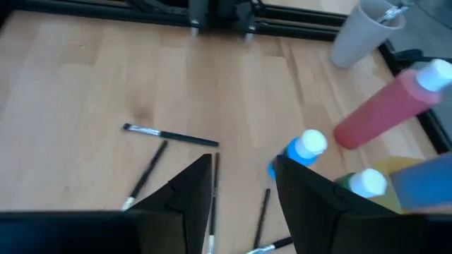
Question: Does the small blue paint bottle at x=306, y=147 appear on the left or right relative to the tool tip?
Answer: Right for the small blue paint bottle at x=306, y=147.

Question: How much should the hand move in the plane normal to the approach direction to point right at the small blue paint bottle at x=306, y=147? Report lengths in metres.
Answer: Move 0.074 m right and 0.049 m down.

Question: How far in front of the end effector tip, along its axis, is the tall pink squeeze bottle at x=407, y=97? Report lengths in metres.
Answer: 0.158 m from the fingertips.

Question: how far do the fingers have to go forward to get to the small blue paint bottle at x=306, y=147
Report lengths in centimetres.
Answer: About 12.0 cm along the axis.

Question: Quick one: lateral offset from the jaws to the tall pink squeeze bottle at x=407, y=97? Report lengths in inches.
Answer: That's 7.7 in right.

